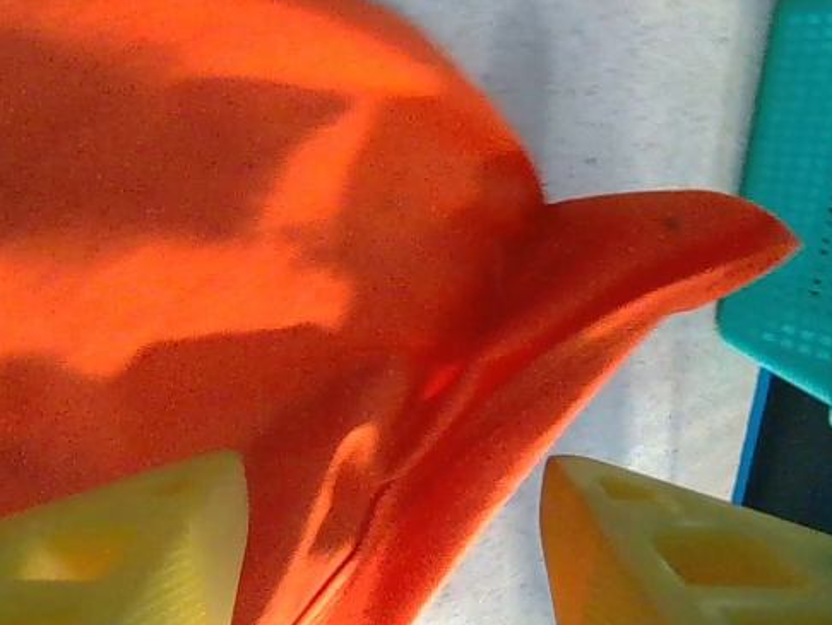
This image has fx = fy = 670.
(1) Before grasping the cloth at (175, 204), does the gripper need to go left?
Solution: Yep.
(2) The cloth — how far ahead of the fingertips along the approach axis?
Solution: 12.3 cm.
